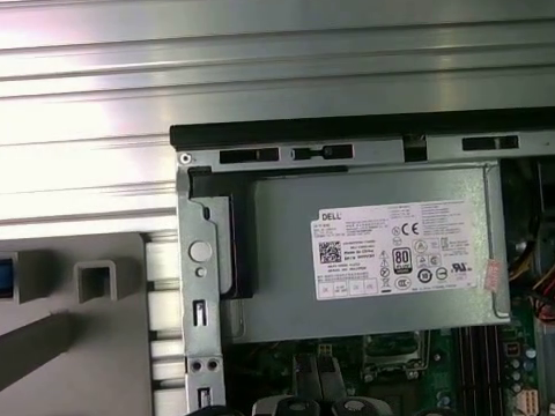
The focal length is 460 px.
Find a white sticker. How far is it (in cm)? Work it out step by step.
Pixel: (393, 249)
Opposite edges: (314, 255), (472, 242)
Size in pixels = sqrt((472 - 314)**2 + (255 - 242)**2) = 159 px
Actual size ~ 7.6 cm
Distance = focal length * actual size / size in pixels = 460 * 7.6 / 159 = 22.0 cm
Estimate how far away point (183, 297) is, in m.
0.199
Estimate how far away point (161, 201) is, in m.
0.373
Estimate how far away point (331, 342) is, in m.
0.350
